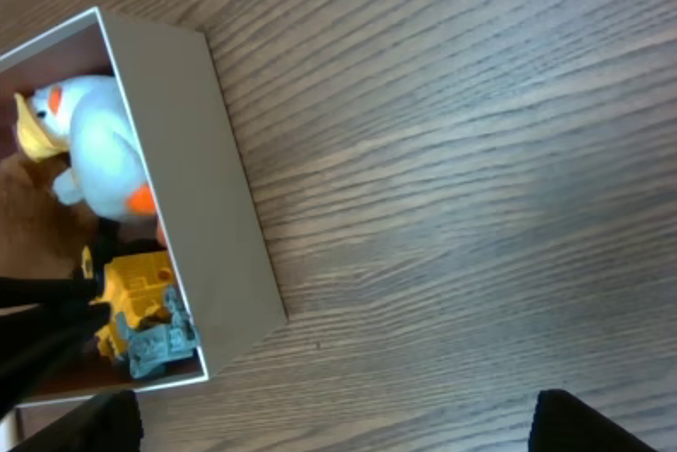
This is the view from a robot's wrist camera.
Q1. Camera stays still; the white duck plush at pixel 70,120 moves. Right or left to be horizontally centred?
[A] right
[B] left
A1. [A]

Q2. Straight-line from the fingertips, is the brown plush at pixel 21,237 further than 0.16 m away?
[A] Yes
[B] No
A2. [A]

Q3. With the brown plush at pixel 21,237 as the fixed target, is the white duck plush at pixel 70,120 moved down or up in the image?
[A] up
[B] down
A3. [B]

